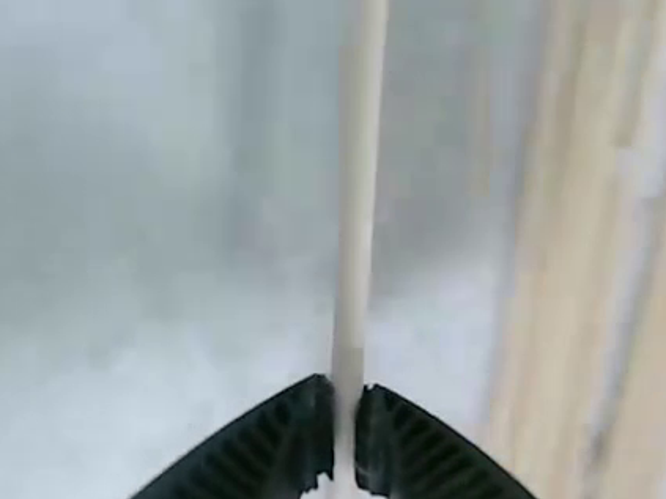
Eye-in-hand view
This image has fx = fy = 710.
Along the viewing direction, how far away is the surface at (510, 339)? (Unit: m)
0.158 m
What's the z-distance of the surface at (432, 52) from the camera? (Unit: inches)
5.7 in
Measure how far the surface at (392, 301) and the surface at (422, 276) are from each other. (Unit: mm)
8 mm
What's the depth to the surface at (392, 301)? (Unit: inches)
6.0 in
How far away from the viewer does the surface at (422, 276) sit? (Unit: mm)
152 mm
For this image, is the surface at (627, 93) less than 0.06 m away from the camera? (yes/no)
No
